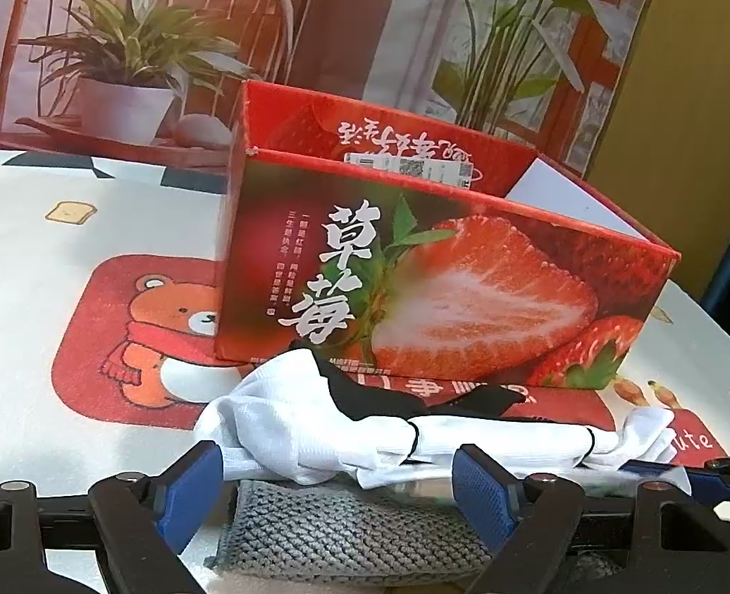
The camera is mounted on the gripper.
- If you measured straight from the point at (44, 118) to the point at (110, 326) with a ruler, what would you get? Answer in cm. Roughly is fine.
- 47 centimeters
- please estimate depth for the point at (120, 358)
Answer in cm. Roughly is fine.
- 26 centimeters
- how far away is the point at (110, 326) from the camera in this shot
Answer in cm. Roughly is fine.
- 28 centimeters
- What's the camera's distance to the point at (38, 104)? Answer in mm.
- 559 millimeters
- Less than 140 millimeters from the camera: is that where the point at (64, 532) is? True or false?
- True
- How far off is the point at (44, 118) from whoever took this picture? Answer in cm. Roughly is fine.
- 57 centimeters
